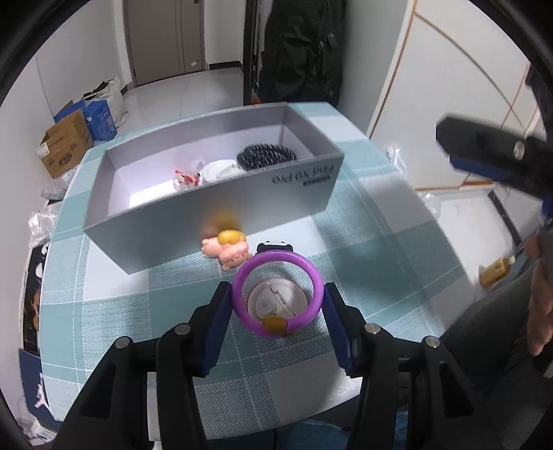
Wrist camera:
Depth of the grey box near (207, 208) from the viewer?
12.6 centimetres
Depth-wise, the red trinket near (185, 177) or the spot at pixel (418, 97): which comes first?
the red trinket near (185, 177)
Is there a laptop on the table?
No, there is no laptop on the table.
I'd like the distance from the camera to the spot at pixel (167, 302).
13.4 centimetres
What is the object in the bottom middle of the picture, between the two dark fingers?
It is a purple ring.
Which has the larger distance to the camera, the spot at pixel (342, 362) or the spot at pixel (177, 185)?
the spot at pixel (177, 185)
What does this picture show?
A table with a pale blue-green surface holds an open container and a few small items, with dark gripper fingers reaching in from the bottom.
